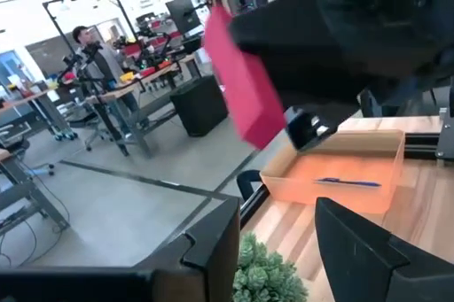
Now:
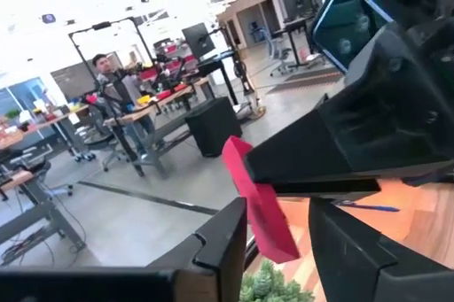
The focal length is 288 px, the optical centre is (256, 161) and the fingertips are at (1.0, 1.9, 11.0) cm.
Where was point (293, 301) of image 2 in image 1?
[274, 271]
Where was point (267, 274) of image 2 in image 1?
[249, 245]
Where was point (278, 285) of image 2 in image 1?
[260, 257]
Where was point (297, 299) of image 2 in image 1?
[278, 270]
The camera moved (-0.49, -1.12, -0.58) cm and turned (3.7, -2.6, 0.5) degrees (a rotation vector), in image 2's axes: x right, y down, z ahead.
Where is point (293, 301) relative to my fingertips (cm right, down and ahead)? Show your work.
Match in image 1: (274, 271)
Lens distortion: small
With the camera's turn undone = (274, 271) rotated by (-3.7, 2.6, -0.5) degrees = (289, 293)
Parallax in y = 293 - 301 = -8 px, too small to triangulate
Depth ~ 31.7 cm
Right of the camera = (x - centre x) * depth / focal length = (293 - 256) * 31.7 / 288 = 4.1 cm
Down from the camera = (y - centre y) * depth / focal length = (301 - 161) * 31.7 / 288 = 15.4 cm
Offset = (right, down, depth) - fingertips = (4.1, 15.4, 31.7) - (1.0, 1.9, 11.0) = (3.1, 13.5, 20.7) cm
Would the fingertips close on that exact spot? no
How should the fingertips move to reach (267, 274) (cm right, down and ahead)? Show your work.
Match in image 1: (249, 245)
Lens distortion: small
With the camera's turn undone = (249, 245) rotated by (-3.7, 2.6, -0.5) degrees = (263, 266)
Parallax in y = 266 - 274 = -8 px, too small to triangulate
Depth ~ 34.4 cm
Right of the camera = (x - centre x) * depth / focal length = (267 - 256) * 34.4 / 288 = 1.3 cm
Down from the camera = (y - centre y) * depth / focal length = (274 - 161) * 34.4 / 288 = 13.5 cm
Offset = (right, down, depth) - fingertips = (1.3, 13.5, 34.4) - (1.0, 1.9, 11.0) = (0.3, 11.6, 23.4) cm
Would the fingertips close on that exact spot? no
